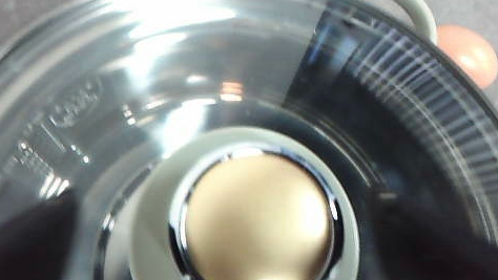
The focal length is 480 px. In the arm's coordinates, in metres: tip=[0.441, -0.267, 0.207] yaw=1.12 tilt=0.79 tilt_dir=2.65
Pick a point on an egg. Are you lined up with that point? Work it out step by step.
Egg: at (469, 51)
Going straight down, the gripper lands at: (221, 199)
Error right in the image: about 0.176 m
Error up in the image: about 0.139 m
Image right, in the arm's axes = (cos(yaw), sin(yaw)) = (cos(1.12), sin(1.12)) = (0.436, 0.900)
Image up, in the arm's axes = (-sin(yaw), cos(yaw)) = (-0.900, 0.436)
Move = error right * image right + error up * image up = 0.176 * (0.436, 0.900) + 0.139 * (-0.900, 0.436) = (-0.048, 0.219) m
New position = tip + move = (0.441, -0.267) + (-0.048, 0.219) = (0.393, -0.048) m
Distance to move = sqrt((-0.048)^2 + 0.219^2) = 0.224 m
Lined up (within 0.02 m)? 0.224 >= 0.02, so no
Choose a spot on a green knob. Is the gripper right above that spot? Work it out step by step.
Green knob: at (153, 254)
Going straight down, the gripper lands at: (221, 199)
Error right in the image: about -0.020 m
Error up in the image: about -0.012 m
Image right, in the arm's axes = (cos(yaw), sin(yaw)) = (cos(1.12), sin(1.12)) = (0.436, 0.900)
Image up, in the arm's axes = (-sin(yaw), cos(yaw)) = (-0.900, 0.436)
Move = error right * image right + error up * image up = -0.020 * (0.436, 0.900) + (-0.012) * (-0.900, 0.436) = (0.002, -0.023) m
New position = tip + move = (0.441, -0.267) + (0.002, -0.023) = (0.443, -0.290) m
Distance to move = sqrt(0.002^2 + (-0.023)^2) = 0.023 m
Lined up (within 0.02 m)? 0.023 >= 0.02, so no
